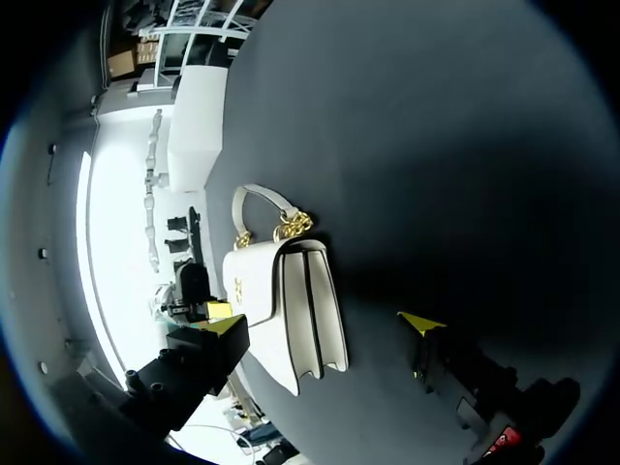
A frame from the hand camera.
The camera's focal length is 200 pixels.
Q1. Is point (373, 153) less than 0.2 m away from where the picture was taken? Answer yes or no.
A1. yes

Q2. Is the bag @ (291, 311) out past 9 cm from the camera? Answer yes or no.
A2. yes

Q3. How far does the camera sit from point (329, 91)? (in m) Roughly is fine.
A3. 0.14 m

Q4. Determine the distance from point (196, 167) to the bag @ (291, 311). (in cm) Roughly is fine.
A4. 54 cm

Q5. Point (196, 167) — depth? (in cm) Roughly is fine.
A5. 48 cm

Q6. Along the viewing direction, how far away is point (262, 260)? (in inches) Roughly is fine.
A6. 6 in

